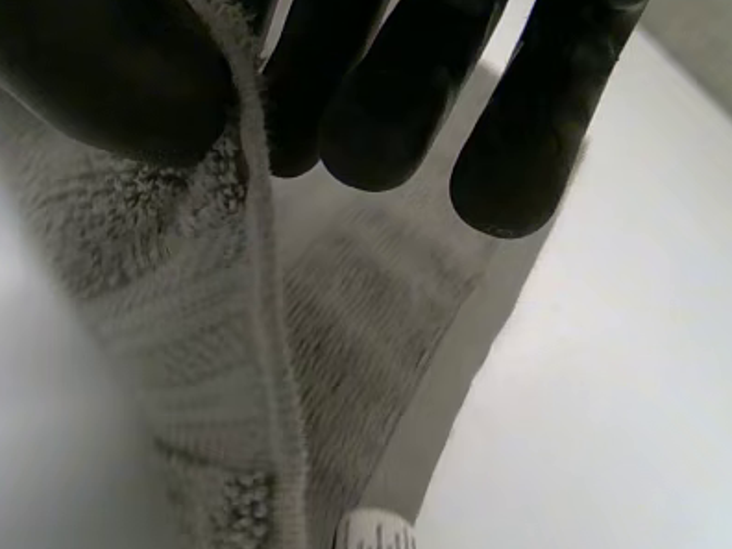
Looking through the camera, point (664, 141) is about 566 mm away.
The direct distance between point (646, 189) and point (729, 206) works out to 82 mm.
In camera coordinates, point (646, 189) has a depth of 521 mm.
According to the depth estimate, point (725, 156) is 599 mm from the camera.
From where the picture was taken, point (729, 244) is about 529 mm away.
